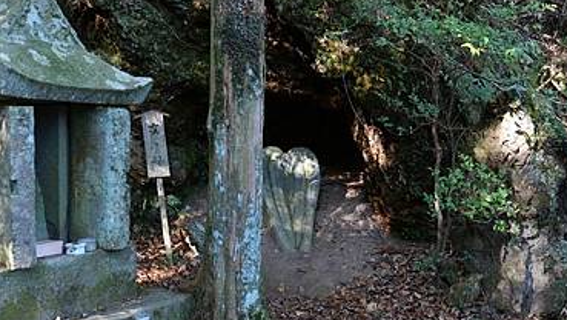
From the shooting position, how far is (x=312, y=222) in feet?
26.9

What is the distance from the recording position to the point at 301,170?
8271 mm

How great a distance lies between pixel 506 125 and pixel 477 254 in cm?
140

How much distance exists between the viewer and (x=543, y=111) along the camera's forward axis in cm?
721

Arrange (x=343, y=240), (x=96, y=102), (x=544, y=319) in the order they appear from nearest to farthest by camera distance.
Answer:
1. (x=96, y=102)
2. (x=544, y=319)
3. (x=343, y=240)

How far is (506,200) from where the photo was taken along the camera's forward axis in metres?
6.82

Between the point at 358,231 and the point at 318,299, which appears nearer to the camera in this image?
the point at 318,299

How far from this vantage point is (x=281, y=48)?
831 cm

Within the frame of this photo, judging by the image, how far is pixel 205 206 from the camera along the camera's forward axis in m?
8.61

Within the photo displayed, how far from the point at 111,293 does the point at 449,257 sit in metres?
3.82

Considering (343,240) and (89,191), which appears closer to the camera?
(89,191)

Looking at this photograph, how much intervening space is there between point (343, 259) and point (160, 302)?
9.84 feet

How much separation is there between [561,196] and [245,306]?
3.92m

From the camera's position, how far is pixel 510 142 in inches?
282

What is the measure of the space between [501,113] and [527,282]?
5.76 feet

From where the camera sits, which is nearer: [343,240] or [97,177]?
[97,177]

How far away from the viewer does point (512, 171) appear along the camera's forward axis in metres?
7.12

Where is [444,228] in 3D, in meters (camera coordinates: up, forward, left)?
(-0.75, 7.52, -1.76)

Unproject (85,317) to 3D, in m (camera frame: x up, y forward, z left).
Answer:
(-1.19, 5.00, 1.50)

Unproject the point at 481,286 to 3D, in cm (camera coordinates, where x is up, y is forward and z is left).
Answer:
(-130, 711, -203)

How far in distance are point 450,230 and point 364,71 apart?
79.4 inches

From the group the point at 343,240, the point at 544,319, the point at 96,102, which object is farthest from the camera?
the point at 343,240

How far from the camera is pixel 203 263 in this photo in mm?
5354
